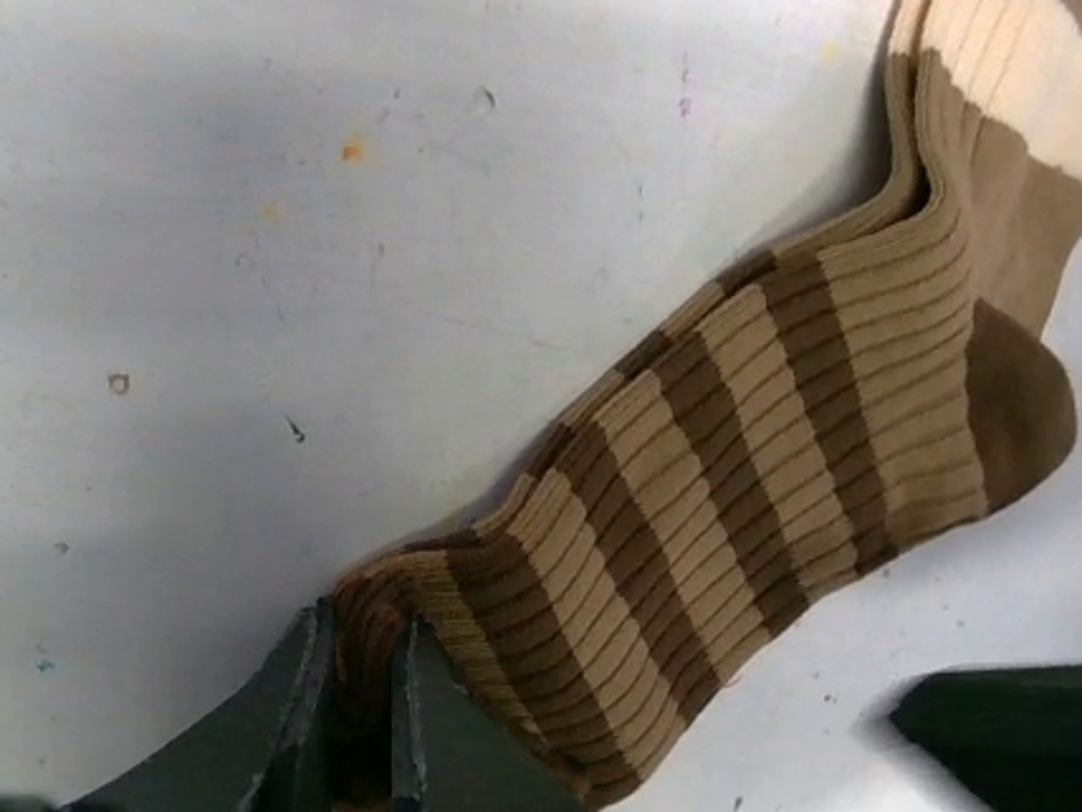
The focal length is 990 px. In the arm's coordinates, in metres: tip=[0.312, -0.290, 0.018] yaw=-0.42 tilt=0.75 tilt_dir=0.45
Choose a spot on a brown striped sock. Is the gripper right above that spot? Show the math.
Brown striped sock: pixel (744, 486)
Going straight down, the gripper lands at: (367, 631)
Gap right in the image ≈ 0.074 m
Gap up in the image ≈ 0.012 m
Image right, in the arm's axes = (cos(yaw), sin(yaw)) = (cos(-0.42), sin(-0.42)) = (0.913, -0.408)
Image up, in the arm's axes = (-sin(yaw), cos(yaw)) = (0.408, 0.913)
Move = gap right × image right + gap up × image up = 0.074 × (0.913, -0.408) + 0.012 × (0.408, 0.913) = (0.072, -0.019) m
New position = tip + move = (0.312, -0.290) + (0.072, -0.019) = (0.384, -0.309) m
Distance to move = √(0.072² + (-0.019)²) = 0.074 m
Lined up (within 0.02 m)? 0.074 ≥ 0.02, so no
